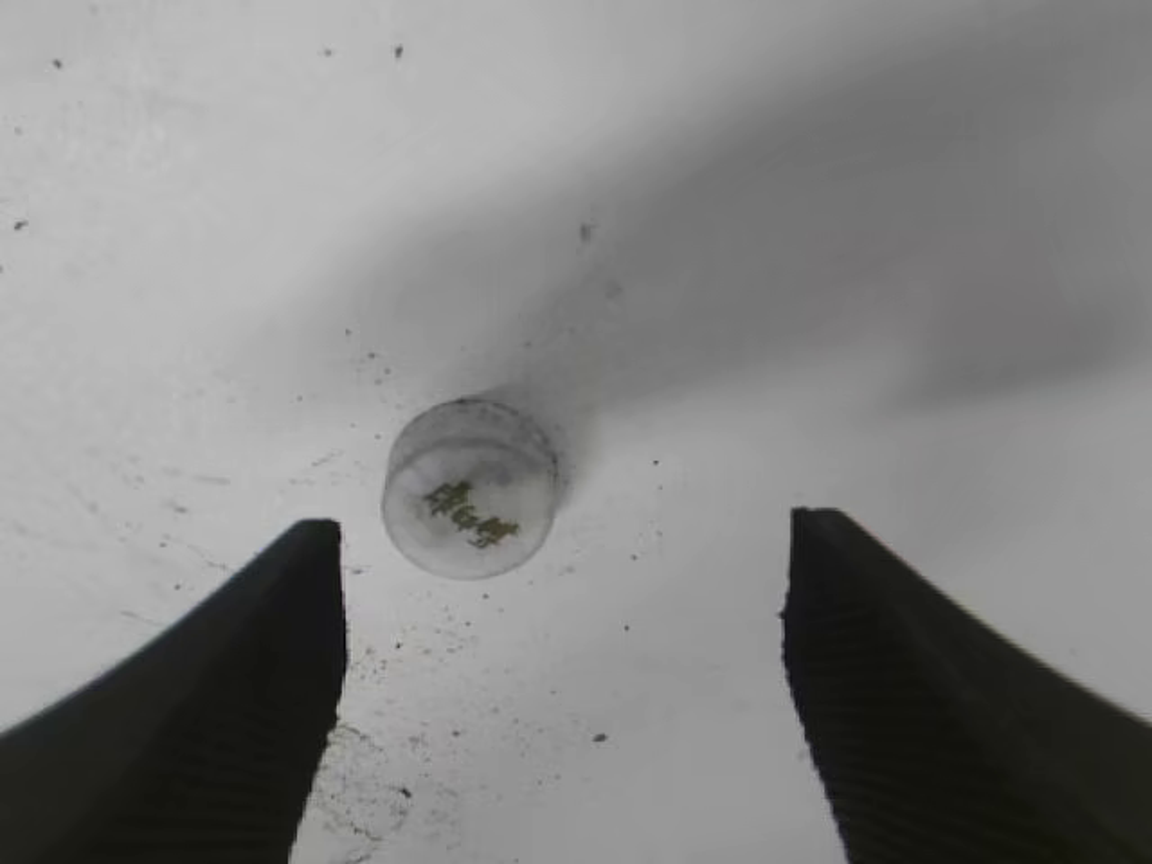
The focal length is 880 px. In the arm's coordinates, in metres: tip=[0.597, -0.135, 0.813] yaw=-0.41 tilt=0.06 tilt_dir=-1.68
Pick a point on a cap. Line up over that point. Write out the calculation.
Cap: pixel (470, 488)
Going straight down, the gripper lands at: (565, 464)
Offset right in the picture ≈ -0.015 m
Offset up in the picture ≈ 0.000 m
Picture right, in the arm's axes = (cos(yaw), sin(yaw)) = (cos(-0.41), sin(-0.41)) = (0.917, -0.399)
Picture up, in the arm's axes = (-sin(yaw), cos(yaw)) = (0.399, 0.917)
Move = offset right × picture right + offset up × picture up = -0.015 × (0.917, -0.399) + 0.000 × (0.399, 0.917) = (-0.014, 0.006) m
Goal = tip + move = (0.597, -0.135) + (-0.014, 0.006) = (0.583, -0.129) m
Length of the move = √((-0.014)² + 0.006²) = 0.015 m
Lined up before the move (within 0.02 m)? 0.015 < 0.02, so yes
